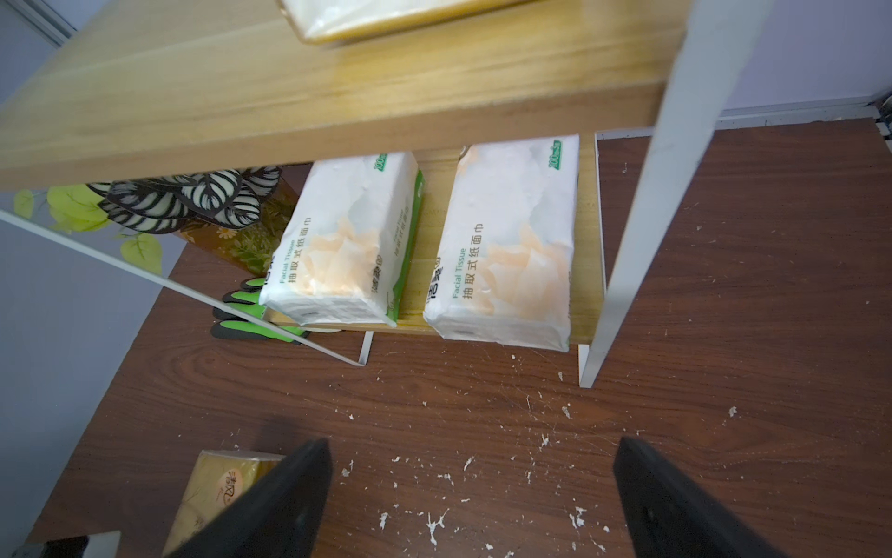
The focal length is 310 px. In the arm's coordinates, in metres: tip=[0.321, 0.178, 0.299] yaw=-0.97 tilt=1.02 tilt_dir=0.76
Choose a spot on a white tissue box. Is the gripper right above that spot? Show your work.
White tissue box: at (500, 283)
Where the gripper would land: (531, 474)
Error right in the picture: about 0.004 m
Error up in the picture: about 0.089 m
Picture right, in the arm's axes = (cos(yaw), sin(yaw)) = (cos(-0.97), sin(-0.97)) = (0.565, -0.825)
Picture up, in the arm's axes = (-sin(yaw), cos(yaw)) = (0.825, 0.565)
Move = error right * picture right + error up * picture up = 0.004 * (0.565, -0.825) + 0.089 * (0.825, 0.565) = (0.076, 0.047) m
Target = tip + move = (0.321, 0.178) + (0.076, 0.047) = (0.397, 0.225) m
Distance to move = sqrt(0.076^2 + 0.047^2) = 0.089 m
Lined up (within 0.02 m)? 0.089 >= 0.02, so no
